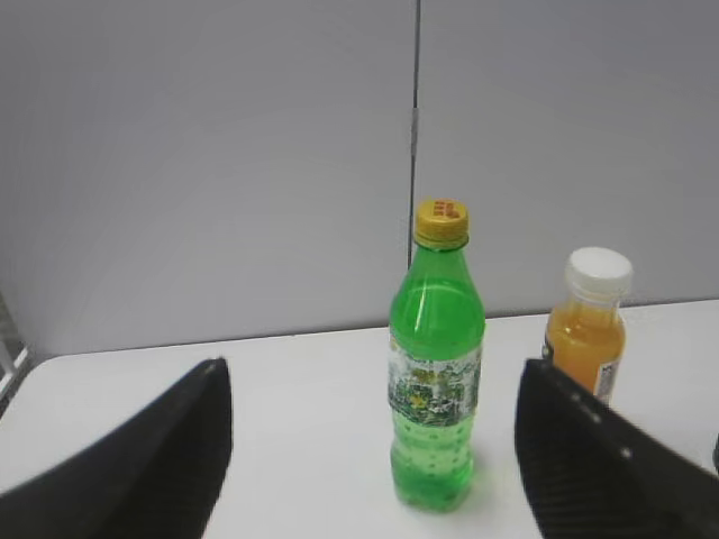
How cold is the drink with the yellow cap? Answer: Can't tell from the photo
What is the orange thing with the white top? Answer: It's a bottle of orange-coloured drink.
Give the depth of the orange juice bottle at column 586, row 325 relative to the camera. In cm, please. Answer: Around 38.2 cm
Compare the depth of the green soda bottle at column 437, row 370 and the spot at column 355, row 262. Which is farther? Answer: The spot at column 355, row 262
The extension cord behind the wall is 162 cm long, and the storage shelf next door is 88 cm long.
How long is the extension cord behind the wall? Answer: The extension cord is 162 cm long.
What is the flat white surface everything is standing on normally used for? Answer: Putting things on
